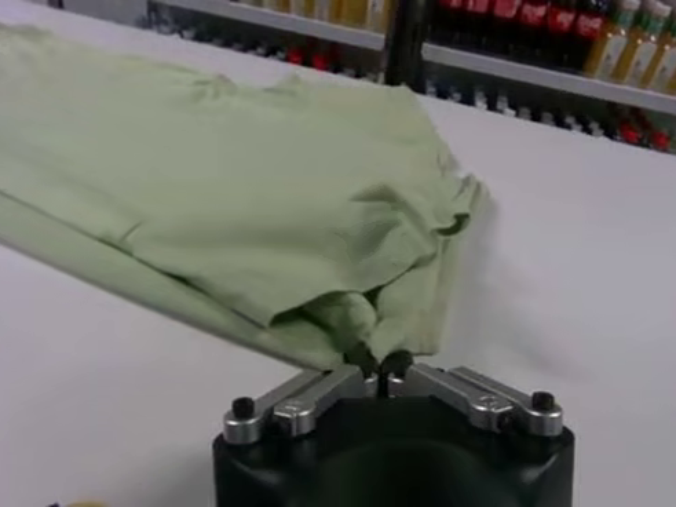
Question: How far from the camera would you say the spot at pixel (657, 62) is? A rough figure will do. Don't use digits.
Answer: one hundred four centimetres

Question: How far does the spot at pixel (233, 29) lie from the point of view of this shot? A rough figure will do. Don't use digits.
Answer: one hundred thirty-five centimetres

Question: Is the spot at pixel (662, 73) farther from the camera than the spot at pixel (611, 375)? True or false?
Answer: true

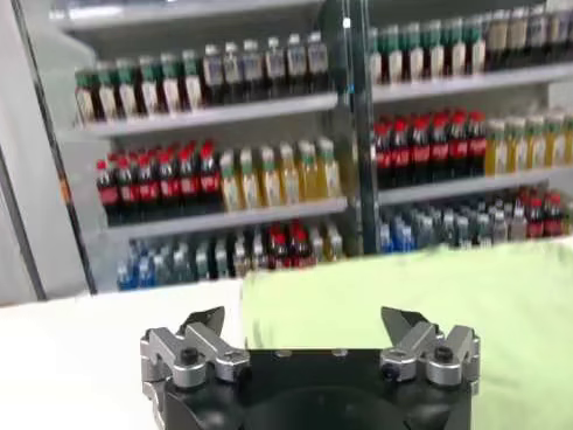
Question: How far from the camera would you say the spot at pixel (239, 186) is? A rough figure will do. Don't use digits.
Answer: one hundred thirty-five centimetres

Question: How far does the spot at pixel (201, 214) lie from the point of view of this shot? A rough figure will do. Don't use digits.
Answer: one hundred thirty-five centimetres

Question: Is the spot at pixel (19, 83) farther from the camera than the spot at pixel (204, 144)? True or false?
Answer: true

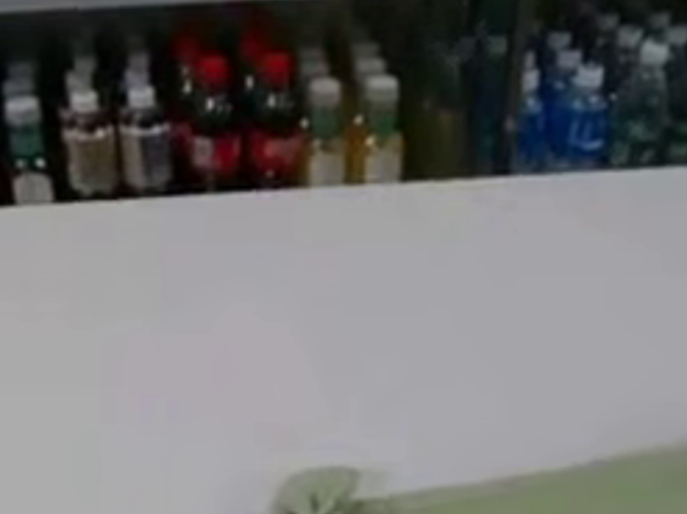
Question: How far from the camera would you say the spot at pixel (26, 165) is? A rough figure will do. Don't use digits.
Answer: one hundred six centimetres

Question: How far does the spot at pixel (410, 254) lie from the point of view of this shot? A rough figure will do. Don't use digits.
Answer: thirty-four centimetres

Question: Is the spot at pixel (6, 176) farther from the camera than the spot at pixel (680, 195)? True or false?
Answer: true

